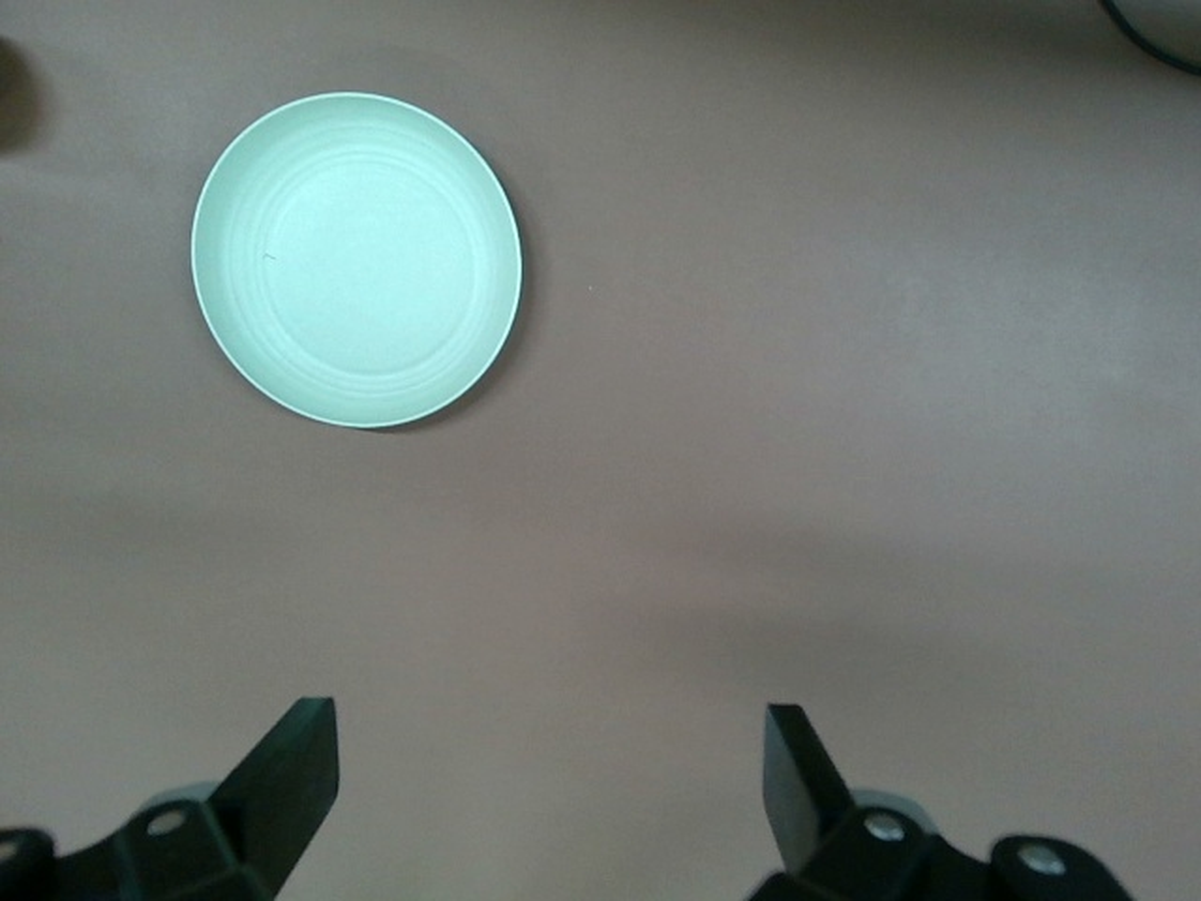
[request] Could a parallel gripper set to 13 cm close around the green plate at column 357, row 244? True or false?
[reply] false
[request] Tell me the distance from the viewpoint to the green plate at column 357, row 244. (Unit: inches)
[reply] approximately 20.6 in
